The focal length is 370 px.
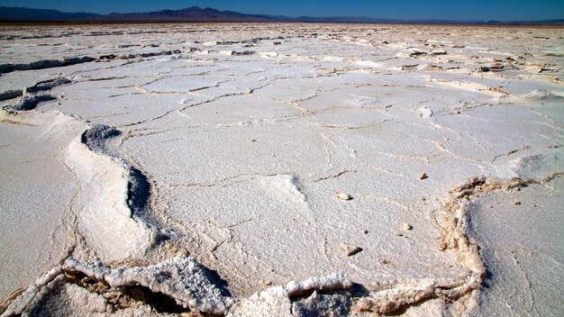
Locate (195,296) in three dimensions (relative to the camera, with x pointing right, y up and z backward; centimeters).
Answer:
(-22, -35, -93)

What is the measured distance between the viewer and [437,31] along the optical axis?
2209 centimetres

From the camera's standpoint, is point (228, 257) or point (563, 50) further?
point (563, 50)

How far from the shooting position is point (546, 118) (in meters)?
2.88

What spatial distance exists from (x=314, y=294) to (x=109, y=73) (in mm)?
4698

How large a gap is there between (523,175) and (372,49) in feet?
24.5

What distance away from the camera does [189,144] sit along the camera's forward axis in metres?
2.17

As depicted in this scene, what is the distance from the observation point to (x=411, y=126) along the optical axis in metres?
2.63

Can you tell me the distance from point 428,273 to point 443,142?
4.54 feet

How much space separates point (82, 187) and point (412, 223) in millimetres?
1392

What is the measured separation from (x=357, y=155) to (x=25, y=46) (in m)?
8.87

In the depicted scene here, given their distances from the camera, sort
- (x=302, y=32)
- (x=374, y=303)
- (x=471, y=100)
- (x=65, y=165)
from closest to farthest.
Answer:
(x=374, y=303) → (x=65, y=165) → (x=471, y=100) → (x=302, y=32)

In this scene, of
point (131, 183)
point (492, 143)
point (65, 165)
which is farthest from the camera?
point (492, 143)

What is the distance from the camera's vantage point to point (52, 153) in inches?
80.6

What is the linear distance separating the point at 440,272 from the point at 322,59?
590 cm

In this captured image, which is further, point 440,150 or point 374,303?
point 440,150

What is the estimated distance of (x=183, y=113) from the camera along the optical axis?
2840 millimetres

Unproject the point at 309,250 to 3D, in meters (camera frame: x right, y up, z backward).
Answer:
(0.09, -0.30, -1.22)

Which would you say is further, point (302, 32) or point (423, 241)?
point (302, 32)

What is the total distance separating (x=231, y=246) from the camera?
1.23 meters

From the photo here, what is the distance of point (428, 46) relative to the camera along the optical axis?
9.76 meters

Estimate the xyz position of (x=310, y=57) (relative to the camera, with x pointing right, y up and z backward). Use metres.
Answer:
(0.53, 1.89, -6.94)

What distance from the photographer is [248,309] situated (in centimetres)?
90
